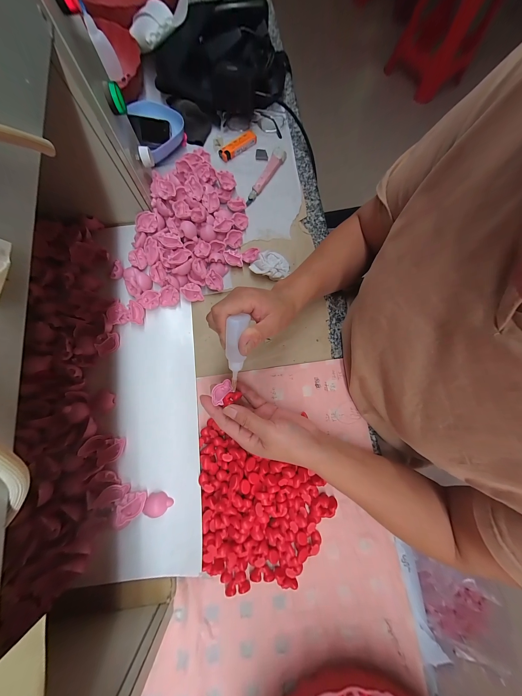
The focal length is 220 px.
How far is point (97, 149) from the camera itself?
27.9 centimetres

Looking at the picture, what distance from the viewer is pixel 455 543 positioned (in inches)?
9.81

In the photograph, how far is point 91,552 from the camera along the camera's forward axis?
270mm

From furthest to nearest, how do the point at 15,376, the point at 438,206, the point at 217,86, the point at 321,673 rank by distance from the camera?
the point at 217,86, the point at 321,673, the point at 438,206, the point at 15,376

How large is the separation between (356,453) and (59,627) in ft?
1.28

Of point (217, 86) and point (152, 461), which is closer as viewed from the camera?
point (152, 461)

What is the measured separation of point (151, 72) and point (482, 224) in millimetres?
700

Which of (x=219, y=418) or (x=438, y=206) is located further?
(x=219, y=418)

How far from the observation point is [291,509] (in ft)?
0.96

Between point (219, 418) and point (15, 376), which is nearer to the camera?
point (15, 376)

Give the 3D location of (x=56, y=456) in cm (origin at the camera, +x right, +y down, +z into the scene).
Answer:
(-26.6, 14.1, 28.8)

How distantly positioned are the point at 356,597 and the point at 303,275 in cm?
43.4

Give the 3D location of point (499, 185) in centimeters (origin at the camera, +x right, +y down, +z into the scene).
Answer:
(17.7, -12.0, 16.5)

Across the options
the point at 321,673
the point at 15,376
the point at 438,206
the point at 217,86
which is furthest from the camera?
the point at 217,86

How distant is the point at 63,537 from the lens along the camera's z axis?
267 millimetres

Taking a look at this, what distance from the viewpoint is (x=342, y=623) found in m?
0.28

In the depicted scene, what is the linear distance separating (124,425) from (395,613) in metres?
0.43

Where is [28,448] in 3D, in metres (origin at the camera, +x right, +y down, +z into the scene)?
(-0.295, 0.127, 0.281)

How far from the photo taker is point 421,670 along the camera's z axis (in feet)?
0.90

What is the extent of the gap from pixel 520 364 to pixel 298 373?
0.23 m

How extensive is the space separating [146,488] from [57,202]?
433 mm

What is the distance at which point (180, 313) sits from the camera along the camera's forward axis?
0.36 m

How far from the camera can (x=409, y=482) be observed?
0.888 feet
